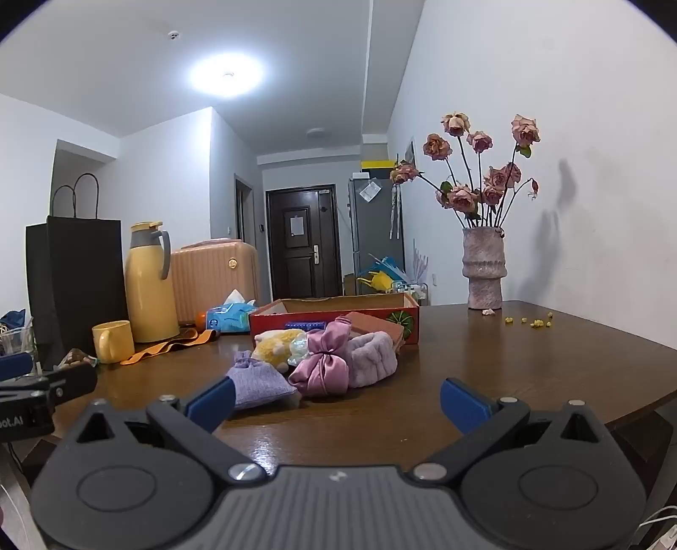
(1) The point at (99, 488) or the point at (325, 135): which one is nearer the camera? Use a full sentence.
Solution: Weighing the point at (99, 488) against the point at (325, 135) for camera distance, the nearer is the point at (99, 488).
(2) The point at (408, 240) or the point at (477, 274): which one is nearer the camera? Use a full sentence.
Solution: Weighing the point at (408, 240) against the point at (477, 274) for camera distance, the nearer is the point at (477, 274).
(3) The point at (382, 207) or the point at (402, 298): which one is nearer the camera? Use a full sentence.
Solution: Weighing the point at (382, 207) against the point at (402, 298) for camera distance, the nearer is the point at (402, 298).
(4) What's the range from the camera to the point at (268, 441)? Use a full sentence.
Solution: The estimated depth of the point at (268, 441) from the camera is 11.1 in.
(5) how far apart the point at (382, 207) and the point at (408, 240)
Use a full sentence.
Solution: The vector from the point at (382, 207) to the point at (408, 240) has a length of 20.6 in.
